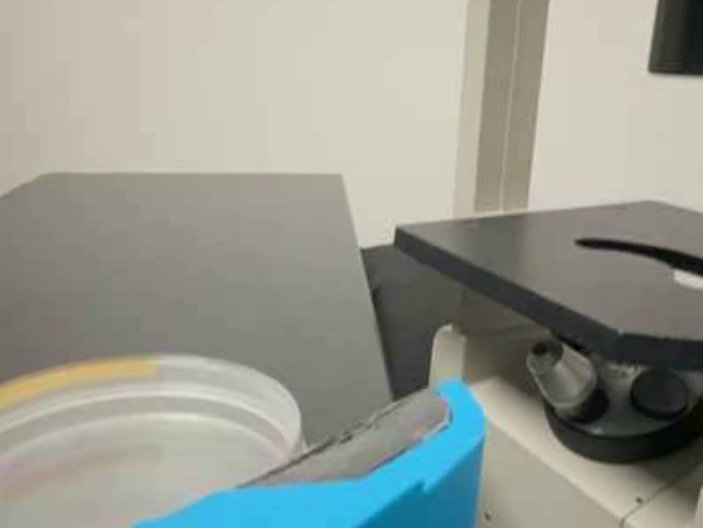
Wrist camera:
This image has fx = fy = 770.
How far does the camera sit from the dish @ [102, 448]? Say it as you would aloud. Twenty-two centimetres.
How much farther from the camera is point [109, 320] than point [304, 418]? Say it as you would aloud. Eight centimetres.
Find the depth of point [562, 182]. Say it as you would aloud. One hundred seven centimetres.
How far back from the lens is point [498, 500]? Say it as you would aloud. Thirty-eight centimetres.
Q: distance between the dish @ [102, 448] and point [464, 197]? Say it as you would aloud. Twenty-nine centimetres.
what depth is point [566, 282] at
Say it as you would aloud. Thirty-one centimetres.
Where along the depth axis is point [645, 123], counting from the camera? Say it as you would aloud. One hundred four centimetres.
